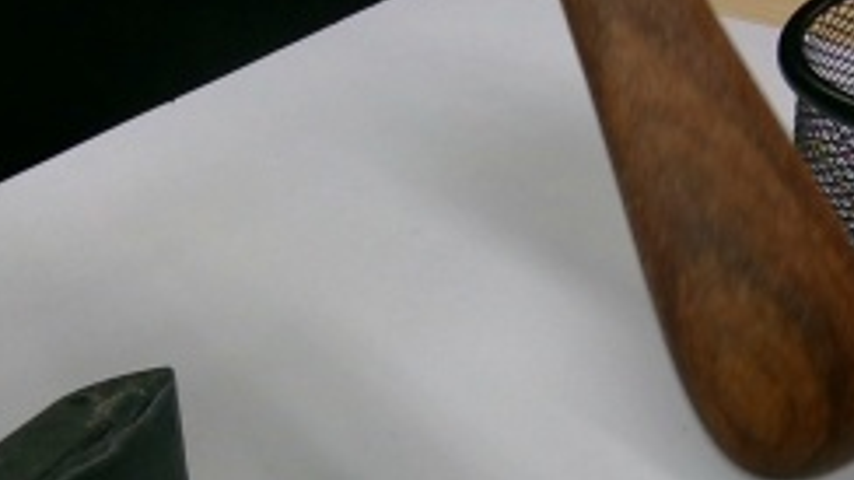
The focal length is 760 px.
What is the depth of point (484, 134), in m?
0.372
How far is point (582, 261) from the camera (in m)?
0.287
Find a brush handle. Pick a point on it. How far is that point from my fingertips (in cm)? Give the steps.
Where the fingertips would meet: at (548, 390), depth ≈ 11.2 cm
Brush handle: at (771, 306), depth ≈ 9.9 cm
Forward = object depth - fingertip depth = 9.9 - 11.2 = -1.3 cm
Right of the fingertips ≈ 2.8 cm
Down from the fingertips ≈ -1.2 cm
Distance = sqrt(forward^2 + right^2 + down^2) = sqrt((-1.3)^2 + 2.8^2 + (-1.2)^2) = 3.3 cm
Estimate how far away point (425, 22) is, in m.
0.491
